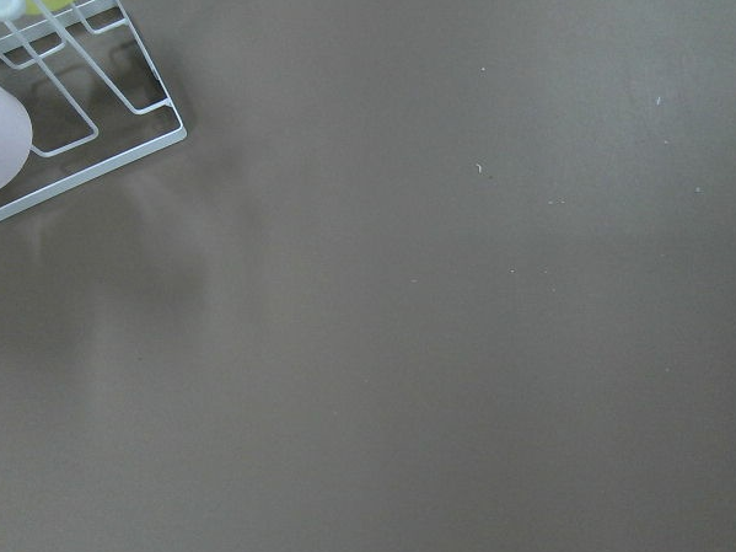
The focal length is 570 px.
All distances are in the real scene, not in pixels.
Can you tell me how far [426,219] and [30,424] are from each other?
31.3 cm

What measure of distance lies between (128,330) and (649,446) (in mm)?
378

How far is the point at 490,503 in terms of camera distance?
39.1 centimetres

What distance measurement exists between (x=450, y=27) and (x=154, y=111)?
9.77 inches

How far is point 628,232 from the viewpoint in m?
0.444

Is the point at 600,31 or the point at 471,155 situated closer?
the point at 471,155

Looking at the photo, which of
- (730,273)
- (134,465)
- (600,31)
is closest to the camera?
(134,465)

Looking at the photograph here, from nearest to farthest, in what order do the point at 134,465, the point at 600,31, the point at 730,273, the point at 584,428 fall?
the point at 134,465
the point at 584,428
the point at 730,273
the point at 600,31

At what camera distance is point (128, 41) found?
0.449 metres

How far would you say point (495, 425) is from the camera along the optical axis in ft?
1.324

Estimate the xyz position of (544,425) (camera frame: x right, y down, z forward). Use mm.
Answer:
(125, 106, 406)

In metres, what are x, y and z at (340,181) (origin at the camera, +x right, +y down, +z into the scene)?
(-0.021, -0.072, 0.437)

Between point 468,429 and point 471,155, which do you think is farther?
point 471,155

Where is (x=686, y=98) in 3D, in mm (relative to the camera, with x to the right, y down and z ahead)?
(263, -146, 475)

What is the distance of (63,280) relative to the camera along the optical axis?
0.406 m

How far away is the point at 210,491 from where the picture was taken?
381mm

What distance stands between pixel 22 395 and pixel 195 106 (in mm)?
243

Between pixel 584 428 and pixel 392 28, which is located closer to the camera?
pixel 584 428

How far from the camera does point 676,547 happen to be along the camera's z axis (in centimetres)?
39.3

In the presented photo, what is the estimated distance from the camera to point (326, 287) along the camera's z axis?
418 mm

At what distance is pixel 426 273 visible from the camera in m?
0.425

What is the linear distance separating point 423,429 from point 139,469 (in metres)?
0.194

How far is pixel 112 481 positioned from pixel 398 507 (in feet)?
0.630
